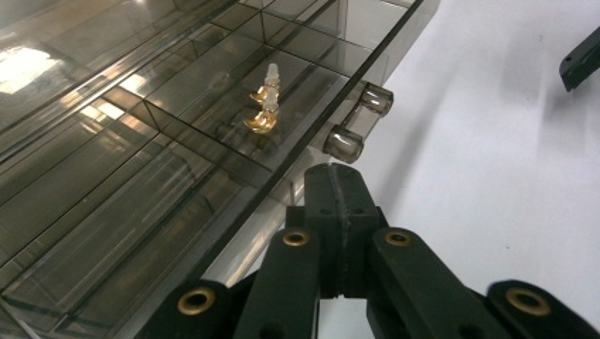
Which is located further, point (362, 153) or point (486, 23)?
point (486, 23)

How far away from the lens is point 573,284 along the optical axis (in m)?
0.157

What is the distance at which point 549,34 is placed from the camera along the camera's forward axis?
0.275 meters

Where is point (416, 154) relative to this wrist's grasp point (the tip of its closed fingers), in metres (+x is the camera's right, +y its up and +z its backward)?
(0.068, 0.018, -0.092)

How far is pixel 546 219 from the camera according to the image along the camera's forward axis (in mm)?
177

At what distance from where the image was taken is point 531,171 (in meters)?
0.195

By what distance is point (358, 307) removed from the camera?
0.153 m

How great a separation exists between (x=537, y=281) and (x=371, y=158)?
11.0 centimetres

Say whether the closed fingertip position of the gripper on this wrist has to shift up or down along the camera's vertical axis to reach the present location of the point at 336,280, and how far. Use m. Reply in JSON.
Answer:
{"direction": "down", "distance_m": 0.021}

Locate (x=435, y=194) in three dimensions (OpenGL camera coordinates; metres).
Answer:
(0.083, -0.015, -0.188)

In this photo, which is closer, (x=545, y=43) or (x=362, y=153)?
(x=362, y=153)

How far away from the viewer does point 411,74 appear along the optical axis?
0.821 ft

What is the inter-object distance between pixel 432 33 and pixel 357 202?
10.33 inches

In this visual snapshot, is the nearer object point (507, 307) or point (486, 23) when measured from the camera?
point (507, 307)

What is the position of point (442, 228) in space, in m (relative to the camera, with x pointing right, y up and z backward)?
(0.082, -0.034, -0.176)

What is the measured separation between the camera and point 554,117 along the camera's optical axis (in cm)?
22.0

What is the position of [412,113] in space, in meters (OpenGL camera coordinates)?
(0.083, 0.041, -0.226)

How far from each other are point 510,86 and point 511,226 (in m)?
0.125

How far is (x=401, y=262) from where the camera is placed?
0.062 metres

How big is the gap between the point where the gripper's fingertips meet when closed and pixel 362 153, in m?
0.101

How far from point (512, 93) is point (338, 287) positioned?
0.236 meters

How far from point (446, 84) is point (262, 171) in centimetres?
16.2

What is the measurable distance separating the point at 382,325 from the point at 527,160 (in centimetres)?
19.0

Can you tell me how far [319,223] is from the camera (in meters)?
0.077

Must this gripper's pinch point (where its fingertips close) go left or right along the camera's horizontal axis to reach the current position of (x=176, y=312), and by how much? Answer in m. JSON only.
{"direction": "left", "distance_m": 0.031}

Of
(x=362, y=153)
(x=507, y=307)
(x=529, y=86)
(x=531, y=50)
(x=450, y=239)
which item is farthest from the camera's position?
(x=531, y=50)

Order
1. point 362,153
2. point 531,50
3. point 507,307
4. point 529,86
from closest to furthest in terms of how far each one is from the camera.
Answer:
point 507,307, point 362,153, point 529,86, point 531,50
